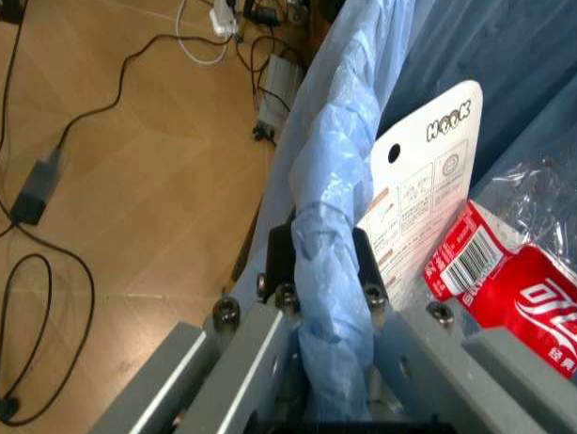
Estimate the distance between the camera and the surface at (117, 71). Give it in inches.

38.8 in

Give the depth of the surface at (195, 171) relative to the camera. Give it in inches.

37.6 in

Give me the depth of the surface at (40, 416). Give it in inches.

25.8 in

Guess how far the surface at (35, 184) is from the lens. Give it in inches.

31.1 in

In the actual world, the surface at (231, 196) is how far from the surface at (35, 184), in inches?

20.4 in

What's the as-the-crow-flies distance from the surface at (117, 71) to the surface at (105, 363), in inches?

26.9 in

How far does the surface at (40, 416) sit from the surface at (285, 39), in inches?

47.0 in

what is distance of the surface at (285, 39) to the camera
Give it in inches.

49.8 in

